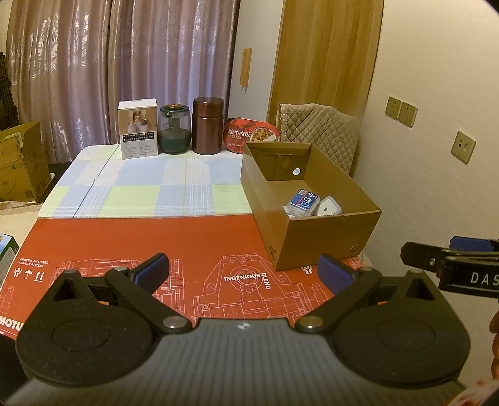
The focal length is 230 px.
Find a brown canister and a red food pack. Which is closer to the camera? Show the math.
Brown canister: at (206, 109), depth ≈ 73.7 cm
Red food pack: at (239, 130), depth ≈ 82.2 cm
Compare the depths: 73.7 < 82.2
Closer: brown canister
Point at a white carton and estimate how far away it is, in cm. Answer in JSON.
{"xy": [137, 116], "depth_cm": 66.9}
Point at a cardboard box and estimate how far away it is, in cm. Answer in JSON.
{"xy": [276, 169], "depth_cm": 69.3}
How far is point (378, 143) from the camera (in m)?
0.934
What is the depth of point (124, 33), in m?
1.105
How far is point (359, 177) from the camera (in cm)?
109.3
